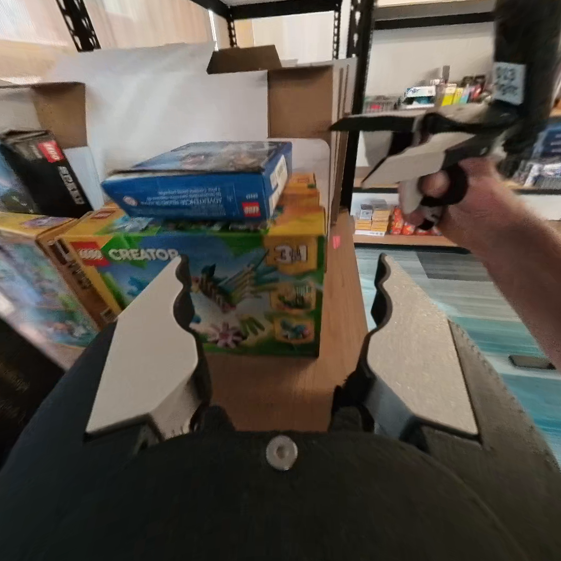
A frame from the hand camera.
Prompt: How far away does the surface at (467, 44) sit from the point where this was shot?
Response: 200.0 cm

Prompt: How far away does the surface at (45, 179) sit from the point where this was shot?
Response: 28.5 cm

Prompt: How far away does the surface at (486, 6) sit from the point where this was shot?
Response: 155.1 cm

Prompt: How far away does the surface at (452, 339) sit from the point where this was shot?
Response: 7.8 cm

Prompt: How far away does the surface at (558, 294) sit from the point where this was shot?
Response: 21.4 cm

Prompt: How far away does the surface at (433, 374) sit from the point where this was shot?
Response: 6.8 cm

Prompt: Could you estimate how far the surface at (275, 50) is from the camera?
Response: 40.7 cm

